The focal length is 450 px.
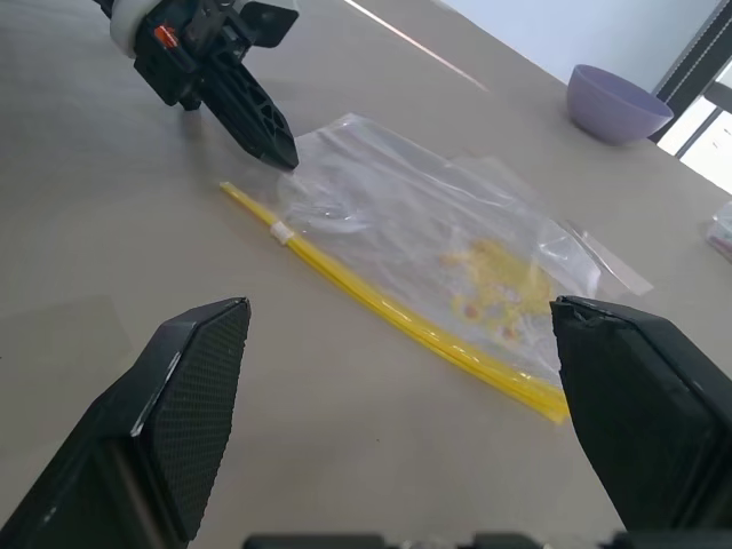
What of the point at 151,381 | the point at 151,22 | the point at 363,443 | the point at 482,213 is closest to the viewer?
the point at 151,381

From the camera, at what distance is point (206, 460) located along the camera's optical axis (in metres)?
0.075

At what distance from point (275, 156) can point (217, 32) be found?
0.077 meters

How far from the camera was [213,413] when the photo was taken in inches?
3.11

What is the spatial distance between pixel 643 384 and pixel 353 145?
0.989ft

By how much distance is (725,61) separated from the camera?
75.1 centimetres

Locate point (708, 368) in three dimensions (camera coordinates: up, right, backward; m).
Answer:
(-0.013, 0.050, -0.064)

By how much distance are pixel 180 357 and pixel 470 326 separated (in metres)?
0.200

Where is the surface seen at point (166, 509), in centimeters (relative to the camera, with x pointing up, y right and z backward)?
(-3.3, -2.7, -6.3)

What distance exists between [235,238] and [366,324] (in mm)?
83

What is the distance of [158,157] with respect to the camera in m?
0.260

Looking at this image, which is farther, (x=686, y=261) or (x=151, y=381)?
(x=686, y=261)

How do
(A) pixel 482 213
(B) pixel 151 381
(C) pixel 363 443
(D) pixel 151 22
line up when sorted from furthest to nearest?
(A) pixel 482 213 > (D) pixel 151 22 > (C) pixel 363 443 > (B) pixel 151 381

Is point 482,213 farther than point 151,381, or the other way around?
point 482,213

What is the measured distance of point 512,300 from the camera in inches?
10.82

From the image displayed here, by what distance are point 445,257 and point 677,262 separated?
0.252m

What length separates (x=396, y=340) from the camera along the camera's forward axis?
224 mm

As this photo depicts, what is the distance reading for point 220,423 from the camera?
3.25 inches

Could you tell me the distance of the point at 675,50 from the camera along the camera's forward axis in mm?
792

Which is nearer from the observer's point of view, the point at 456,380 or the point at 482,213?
the point at 456,380

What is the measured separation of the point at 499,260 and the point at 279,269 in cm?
15.0

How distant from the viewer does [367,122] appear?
1.234 feet

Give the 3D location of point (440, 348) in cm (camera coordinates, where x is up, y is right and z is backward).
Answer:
(-3.6, 4.0, -22.8)
